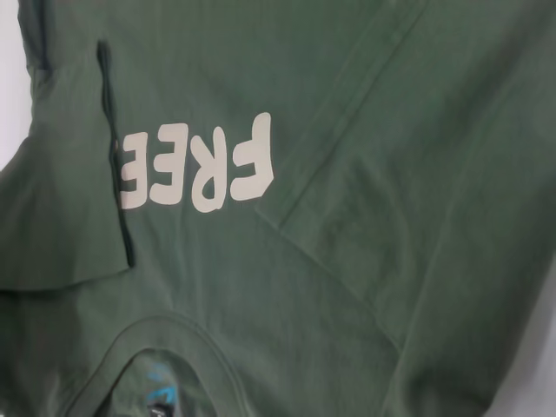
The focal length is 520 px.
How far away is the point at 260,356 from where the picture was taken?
0.28m

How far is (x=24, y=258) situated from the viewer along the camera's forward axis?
43.8cm

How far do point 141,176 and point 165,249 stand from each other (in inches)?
2.36

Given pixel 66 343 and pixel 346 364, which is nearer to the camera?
pixel 346 364

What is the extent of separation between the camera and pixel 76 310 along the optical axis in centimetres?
39.9

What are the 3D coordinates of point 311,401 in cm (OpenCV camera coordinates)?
(1.3, 9.2, 25.5)

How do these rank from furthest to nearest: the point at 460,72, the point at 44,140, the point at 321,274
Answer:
the point at 44,140 → the point at 321,274 → the point at 460,72

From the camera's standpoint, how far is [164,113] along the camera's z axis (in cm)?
35.5

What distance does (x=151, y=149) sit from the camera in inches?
14.26

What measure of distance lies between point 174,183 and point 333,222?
0.13 metres

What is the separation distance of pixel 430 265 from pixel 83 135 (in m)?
0.30

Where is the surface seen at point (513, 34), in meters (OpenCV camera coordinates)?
(0.089, -0.068, 0.205)

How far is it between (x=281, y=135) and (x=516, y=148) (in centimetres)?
12.2

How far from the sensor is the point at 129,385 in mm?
349

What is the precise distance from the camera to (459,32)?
8.73 inches

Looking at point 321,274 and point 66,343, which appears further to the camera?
point 66,343

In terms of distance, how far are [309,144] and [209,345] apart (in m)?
0.13

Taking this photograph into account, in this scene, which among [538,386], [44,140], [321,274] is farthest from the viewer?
[44,140]

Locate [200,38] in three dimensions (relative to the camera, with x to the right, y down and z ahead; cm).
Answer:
(-5.3, -10.9, 33.6)

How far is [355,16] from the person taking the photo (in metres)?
0.26

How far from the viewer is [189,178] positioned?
1.091 feet

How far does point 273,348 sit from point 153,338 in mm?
99
